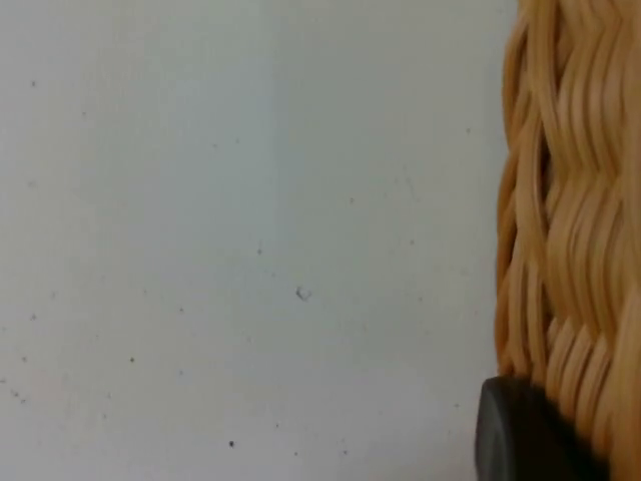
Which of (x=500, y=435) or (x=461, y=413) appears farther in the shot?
(x=461, y=413)

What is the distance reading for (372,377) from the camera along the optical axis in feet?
0.436

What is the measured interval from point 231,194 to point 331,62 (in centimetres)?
3.3

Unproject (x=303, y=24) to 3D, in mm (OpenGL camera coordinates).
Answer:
(-4, 44, -119)

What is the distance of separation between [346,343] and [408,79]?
0.055m

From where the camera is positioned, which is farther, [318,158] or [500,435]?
[318,158]

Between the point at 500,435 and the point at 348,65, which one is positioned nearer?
the point at 500,435

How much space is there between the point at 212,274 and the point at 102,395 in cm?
3.0

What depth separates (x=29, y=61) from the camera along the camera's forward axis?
10.8cm

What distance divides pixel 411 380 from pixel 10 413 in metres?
0.080

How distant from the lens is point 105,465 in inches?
4.57

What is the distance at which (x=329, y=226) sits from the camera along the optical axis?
124mm

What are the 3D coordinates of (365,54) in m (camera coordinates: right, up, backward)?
(0.008, 0.039, -0.122)

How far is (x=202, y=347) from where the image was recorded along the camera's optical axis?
4.76 inches

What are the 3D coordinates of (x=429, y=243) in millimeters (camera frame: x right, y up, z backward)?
(22, 2, -128)

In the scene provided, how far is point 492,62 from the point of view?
0.407 feet

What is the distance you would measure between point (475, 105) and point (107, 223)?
0.076 m

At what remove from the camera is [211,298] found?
0.121 m

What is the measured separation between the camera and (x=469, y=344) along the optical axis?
0.136m

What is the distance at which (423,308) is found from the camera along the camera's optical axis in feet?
0.436

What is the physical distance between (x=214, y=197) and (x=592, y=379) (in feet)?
0.240
